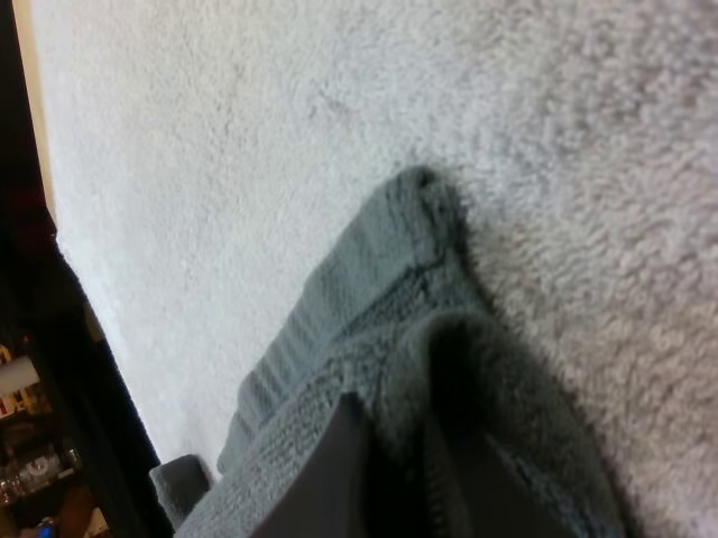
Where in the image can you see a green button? Not in the image.
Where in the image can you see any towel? 370,304
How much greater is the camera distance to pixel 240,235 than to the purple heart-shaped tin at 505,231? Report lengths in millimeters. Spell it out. No purple heart-shaped tin in this image.
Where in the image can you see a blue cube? Blue cube not visible.
